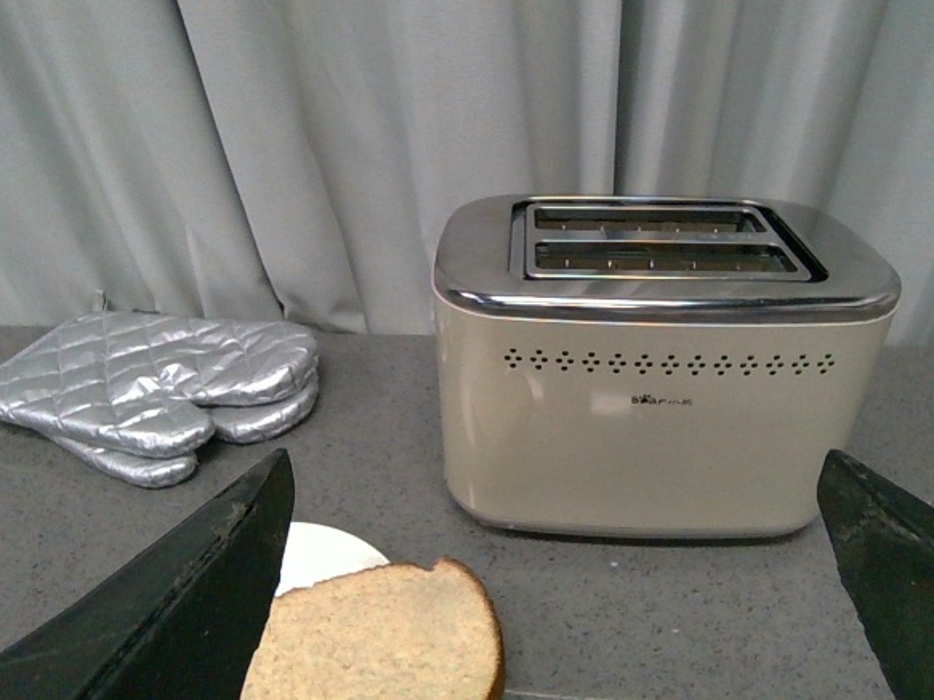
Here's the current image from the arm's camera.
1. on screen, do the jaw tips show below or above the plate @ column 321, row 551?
The jaw tips appear above the plate @ column 321, row 551 in the photo.
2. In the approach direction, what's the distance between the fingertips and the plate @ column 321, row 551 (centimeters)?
Approx. 18.8 centimeters.
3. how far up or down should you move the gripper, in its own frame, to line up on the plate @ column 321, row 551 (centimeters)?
The up/down move of the end effector in its own frame that lines it up with the plate @ column 321, row 551 is 24.4 centimeters down.
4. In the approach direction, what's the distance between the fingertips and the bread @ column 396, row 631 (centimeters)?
Approx. 12.6 centimeters.
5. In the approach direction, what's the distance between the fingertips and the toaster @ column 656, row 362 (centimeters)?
Approx. 19.6 centimeters.
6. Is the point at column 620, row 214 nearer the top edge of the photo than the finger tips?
Yes.
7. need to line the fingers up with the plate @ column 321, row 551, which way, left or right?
Looks like left.
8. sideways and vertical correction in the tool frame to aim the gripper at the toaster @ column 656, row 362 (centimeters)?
It's 7.5 centimeters to the right and 11.0 centimeters down.
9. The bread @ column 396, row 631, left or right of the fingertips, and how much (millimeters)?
About 57 millimeters to the left.
